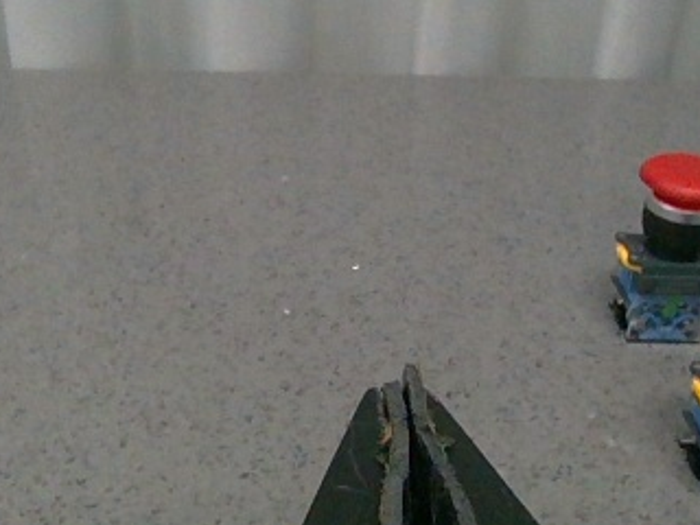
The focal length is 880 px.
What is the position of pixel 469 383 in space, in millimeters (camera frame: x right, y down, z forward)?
(47, 48, 356)

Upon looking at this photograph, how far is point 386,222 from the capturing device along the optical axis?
46.9cm

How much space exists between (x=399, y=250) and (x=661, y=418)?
153mm

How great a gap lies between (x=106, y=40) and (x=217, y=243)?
30.7 cm

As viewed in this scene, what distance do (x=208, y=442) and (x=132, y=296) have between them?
10.6 cm

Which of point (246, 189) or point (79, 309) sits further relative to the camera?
point (246, 189)

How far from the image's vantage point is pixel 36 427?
323mm

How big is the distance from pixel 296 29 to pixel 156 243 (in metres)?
0.291

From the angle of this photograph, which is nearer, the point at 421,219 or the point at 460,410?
the point at 460,410

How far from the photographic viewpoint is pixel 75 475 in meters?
0.304

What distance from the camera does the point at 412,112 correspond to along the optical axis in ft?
1.992

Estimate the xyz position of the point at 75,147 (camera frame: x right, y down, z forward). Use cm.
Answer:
(-17.4, -7.3, 54.2)

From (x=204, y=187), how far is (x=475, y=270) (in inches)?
6.56

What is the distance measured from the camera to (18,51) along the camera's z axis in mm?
652

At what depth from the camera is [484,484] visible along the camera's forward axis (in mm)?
82

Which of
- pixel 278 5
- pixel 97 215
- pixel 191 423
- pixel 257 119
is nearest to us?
pixel 191 423

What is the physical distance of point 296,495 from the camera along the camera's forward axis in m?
0.301

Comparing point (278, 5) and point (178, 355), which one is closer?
point (178, 355)

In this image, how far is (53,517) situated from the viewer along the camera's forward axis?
0.288 meters

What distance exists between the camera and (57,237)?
44.3cm

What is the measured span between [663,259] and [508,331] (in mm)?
71

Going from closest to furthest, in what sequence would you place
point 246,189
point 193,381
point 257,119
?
point 193,381, point 246,189, point 257,119

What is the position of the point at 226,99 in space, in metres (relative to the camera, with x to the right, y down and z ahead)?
(-0.089, -0.117, 0.618)
